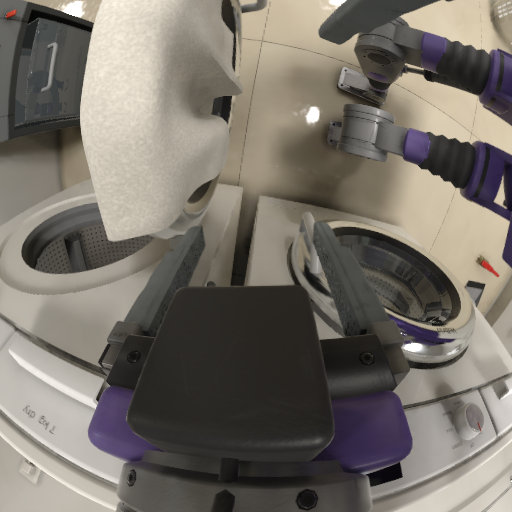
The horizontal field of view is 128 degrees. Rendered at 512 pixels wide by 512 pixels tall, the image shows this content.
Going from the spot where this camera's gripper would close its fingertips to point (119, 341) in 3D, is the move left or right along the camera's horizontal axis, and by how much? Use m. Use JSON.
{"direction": "left", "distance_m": 0.052}

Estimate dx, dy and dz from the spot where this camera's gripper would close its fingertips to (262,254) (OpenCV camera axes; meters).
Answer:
(0.011, 0.013, 0.277)

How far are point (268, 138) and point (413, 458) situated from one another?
0.84 meters

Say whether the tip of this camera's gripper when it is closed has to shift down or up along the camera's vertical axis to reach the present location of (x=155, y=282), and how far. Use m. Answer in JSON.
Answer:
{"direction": "down", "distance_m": 0.029}

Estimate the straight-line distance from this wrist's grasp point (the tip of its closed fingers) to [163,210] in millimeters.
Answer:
91

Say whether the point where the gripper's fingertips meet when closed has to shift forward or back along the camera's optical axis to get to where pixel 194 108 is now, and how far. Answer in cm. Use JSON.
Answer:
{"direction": "forward", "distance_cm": 7.5}

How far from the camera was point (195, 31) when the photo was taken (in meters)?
0.12

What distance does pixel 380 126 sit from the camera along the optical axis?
297mm

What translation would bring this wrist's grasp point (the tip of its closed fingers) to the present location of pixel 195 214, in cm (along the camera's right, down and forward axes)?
(-9.0, -4.5, 15.8)

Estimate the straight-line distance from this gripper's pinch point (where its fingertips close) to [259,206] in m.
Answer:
0.53

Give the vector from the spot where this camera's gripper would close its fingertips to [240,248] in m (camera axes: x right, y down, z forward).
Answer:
(-0.064, -0.014, 0.759)

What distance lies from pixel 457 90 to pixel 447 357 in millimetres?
1005

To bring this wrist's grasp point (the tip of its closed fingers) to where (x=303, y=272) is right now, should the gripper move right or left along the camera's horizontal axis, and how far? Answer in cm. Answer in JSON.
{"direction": "right", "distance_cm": 7.5}

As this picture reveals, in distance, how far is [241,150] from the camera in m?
0.73

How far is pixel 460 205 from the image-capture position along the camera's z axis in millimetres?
746

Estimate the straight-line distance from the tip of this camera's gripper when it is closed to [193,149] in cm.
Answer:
10.6

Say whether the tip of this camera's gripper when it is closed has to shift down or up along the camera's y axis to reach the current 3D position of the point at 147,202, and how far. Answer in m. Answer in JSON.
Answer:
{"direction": "up", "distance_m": 0.029}

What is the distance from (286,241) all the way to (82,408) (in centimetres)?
47.0

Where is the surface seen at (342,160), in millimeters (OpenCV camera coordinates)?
(304, -335, 721)

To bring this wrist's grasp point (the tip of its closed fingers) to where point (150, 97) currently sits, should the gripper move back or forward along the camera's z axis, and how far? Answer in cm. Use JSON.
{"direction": "back", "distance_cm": 5.3}
